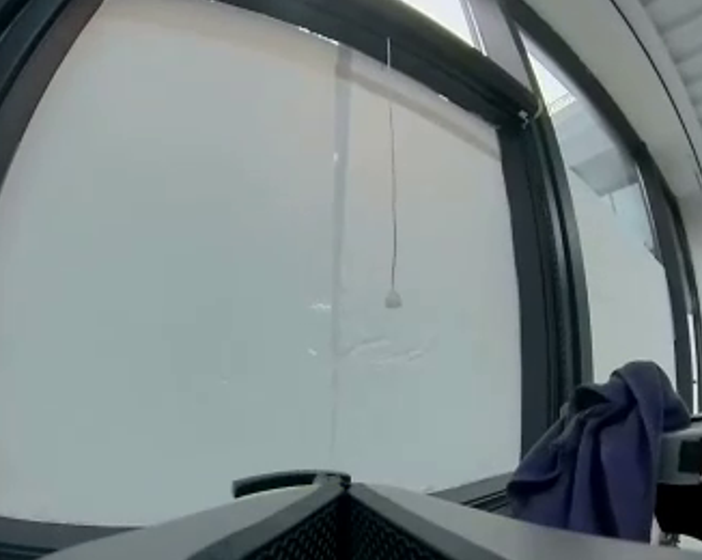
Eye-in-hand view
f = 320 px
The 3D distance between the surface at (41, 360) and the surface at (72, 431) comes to 7.4 cm.
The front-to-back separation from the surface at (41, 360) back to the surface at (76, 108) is 7.1 cm.
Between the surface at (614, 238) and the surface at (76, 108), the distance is 148.4 cm.
